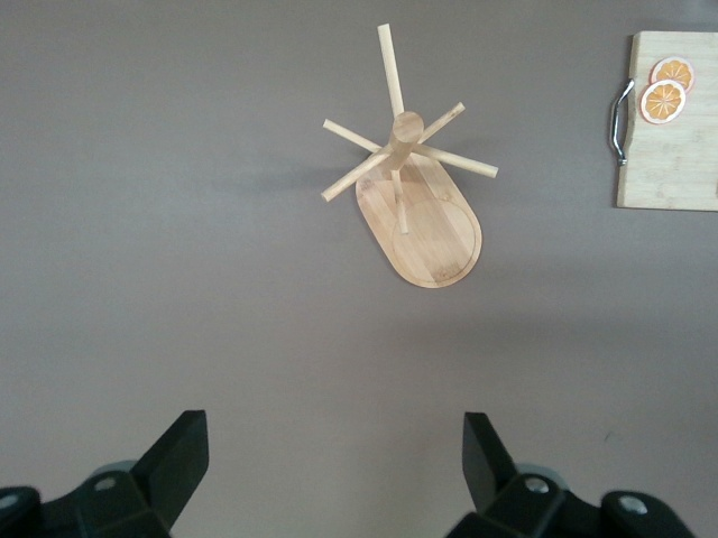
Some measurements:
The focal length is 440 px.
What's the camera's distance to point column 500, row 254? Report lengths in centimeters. Roughly 64 centimeters
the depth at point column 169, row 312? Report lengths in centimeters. Roughly 65 centimeters
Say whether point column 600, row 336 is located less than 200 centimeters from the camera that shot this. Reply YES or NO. YES
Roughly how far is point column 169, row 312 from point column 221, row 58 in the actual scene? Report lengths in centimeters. Roughly 37 centimeters
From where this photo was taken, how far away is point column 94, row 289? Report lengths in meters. Roughly 0.64 meters
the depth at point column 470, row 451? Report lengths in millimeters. Roughly 148 millimeters
